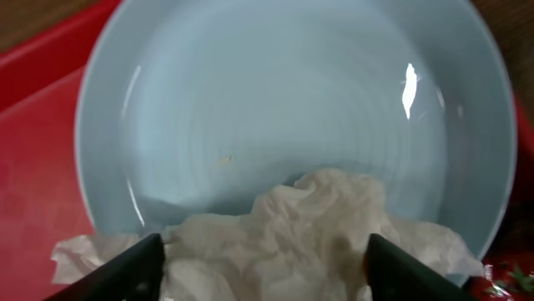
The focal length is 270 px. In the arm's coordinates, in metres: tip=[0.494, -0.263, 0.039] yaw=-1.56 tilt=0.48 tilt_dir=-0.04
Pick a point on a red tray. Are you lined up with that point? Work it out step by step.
Red tray: at (43, 217)
Spot straight below the gripper: (264, 247)
Error right in the image ≈ -0.108 m
Error up in the image ≈ 0.000 m
Image right, in the arm's axes = (cos(yaw), sin(yaw)) = (cos(-1.56), sin(-1.56)) = (0.011, -1.000)
Image up, in the arm's axes = (-sin(yaw), cos(yaw)) = (1.000, 0.011)
Move = error right * image right + error up * image up = -0.108 * (0.011, -1.000) + 0.000 * (1.000, 0.011) = (-0.001, 0.108) m
New position = tip + move = (0.494, -0.263) + (-0.001, 0.108) = (0.493, -0.155) m
Distance to move = sqrt((-0.001)^2 + 0.108^2) = 0.108 m
Lined up (within 0.02 m)? 0.108 >= 0.02, so no
